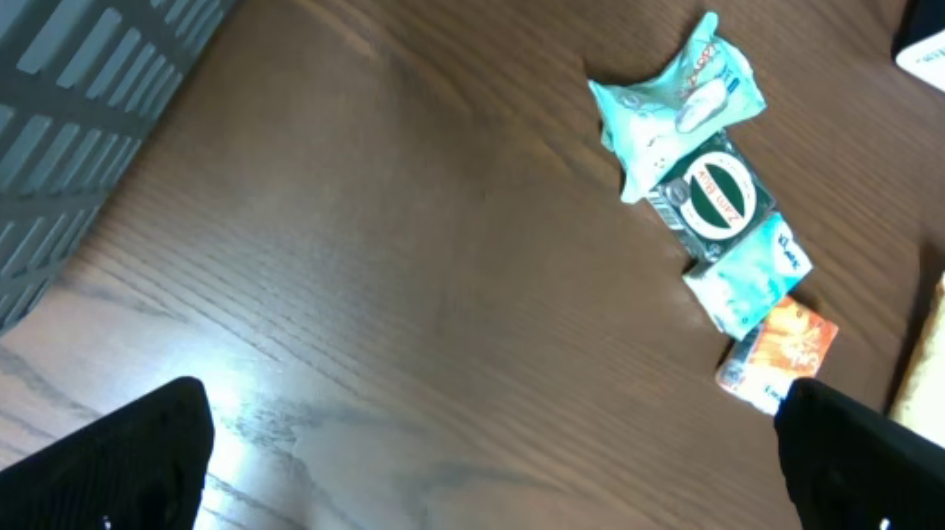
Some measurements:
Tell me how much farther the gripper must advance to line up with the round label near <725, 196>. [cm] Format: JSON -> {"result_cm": 27.1}
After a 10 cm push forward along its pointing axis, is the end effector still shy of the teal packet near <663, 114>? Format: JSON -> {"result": true}
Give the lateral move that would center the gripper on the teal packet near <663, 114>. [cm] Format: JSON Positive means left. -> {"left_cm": -10.5}
